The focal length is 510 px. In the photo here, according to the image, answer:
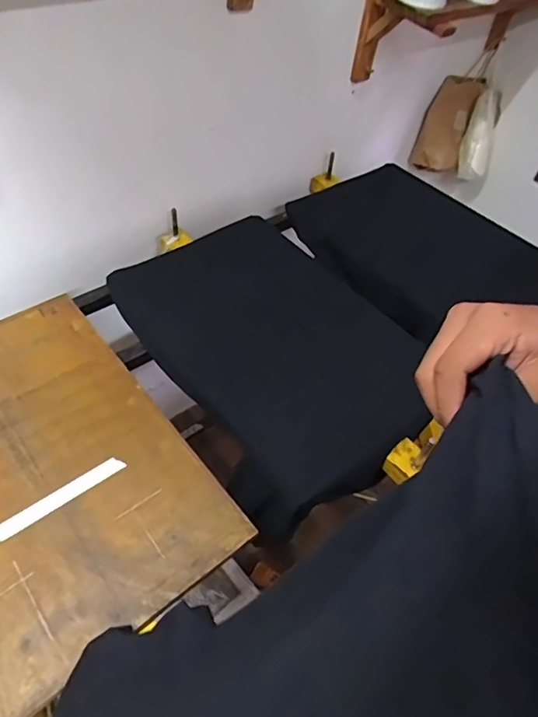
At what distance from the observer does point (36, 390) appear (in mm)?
851

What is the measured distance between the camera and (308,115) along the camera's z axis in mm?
1216

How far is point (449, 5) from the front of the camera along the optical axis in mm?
1052

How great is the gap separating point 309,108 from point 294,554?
117.8cm

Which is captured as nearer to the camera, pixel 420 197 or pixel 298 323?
pixel 298 323

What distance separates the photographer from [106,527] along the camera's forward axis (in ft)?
2.34

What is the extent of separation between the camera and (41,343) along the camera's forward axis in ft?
2.98

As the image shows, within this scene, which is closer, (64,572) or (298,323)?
(64,572)

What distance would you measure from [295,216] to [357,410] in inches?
22.95

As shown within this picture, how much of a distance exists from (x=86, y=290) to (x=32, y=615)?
2.233 feet

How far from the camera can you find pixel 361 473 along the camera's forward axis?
894 mm

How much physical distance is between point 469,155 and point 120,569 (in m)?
1.46

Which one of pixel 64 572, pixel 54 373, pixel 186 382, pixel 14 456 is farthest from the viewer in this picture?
pixel 186 382

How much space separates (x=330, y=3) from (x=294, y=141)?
304mm

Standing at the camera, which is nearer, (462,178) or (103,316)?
(103,316)

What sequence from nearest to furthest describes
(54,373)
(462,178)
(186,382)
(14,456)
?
(14,456)
(54,373)
(186,382)
(462,178)

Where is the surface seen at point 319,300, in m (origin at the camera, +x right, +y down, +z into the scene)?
(0.115, -0.131, 1.142)

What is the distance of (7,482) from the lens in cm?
74.4

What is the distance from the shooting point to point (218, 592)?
50.70 inches

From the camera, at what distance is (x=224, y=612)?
4.217 ft

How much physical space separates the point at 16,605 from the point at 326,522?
39.08 inches

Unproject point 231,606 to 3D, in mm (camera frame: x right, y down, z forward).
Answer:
(-96, 632, 1290)

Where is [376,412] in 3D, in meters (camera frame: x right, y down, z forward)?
(0.187, 0.094, 0.879)
